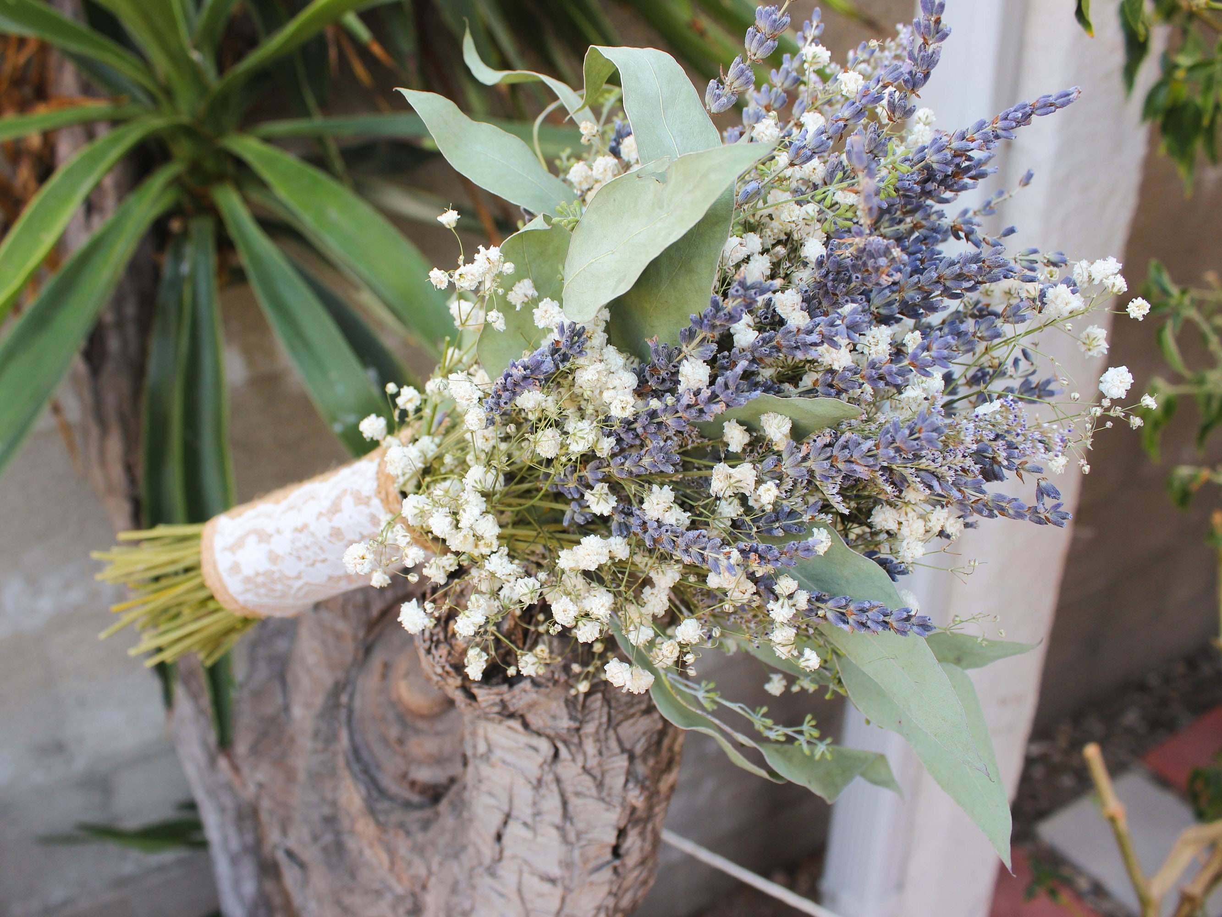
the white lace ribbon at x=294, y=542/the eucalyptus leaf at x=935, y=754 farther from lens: the white lace ribbon
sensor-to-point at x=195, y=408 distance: 57.2 centimeters
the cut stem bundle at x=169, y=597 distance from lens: 49.2 centimeters
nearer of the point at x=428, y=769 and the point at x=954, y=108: the point at x=428, y=769
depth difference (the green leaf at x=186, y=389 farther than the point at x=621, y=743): 14.2 centimeters
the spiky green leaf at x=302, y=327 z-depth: 54.7 centimeters
